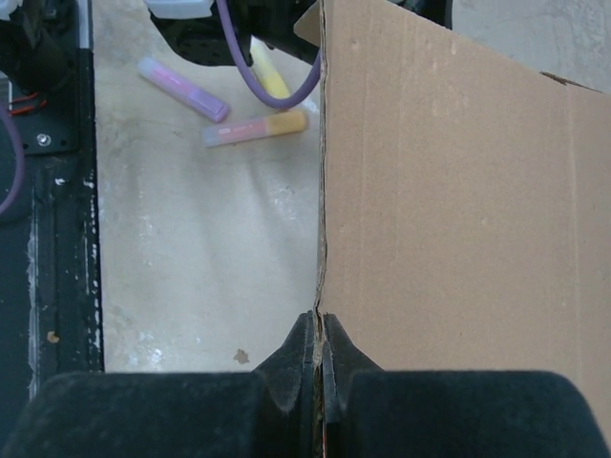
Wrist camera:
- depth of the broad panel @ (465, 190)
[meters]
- 0.208 m
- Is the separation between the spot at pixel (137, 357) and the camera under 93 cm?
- yes
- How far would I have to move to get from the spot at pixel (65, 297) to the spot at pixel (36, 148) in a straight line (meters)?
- 0.167 m
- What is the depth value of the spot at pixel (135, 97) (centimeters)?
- 49.3 cm
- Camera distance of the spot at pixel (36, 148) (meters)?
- 0.465 m
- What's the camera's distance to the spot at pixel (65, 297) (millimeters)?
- 441 mm
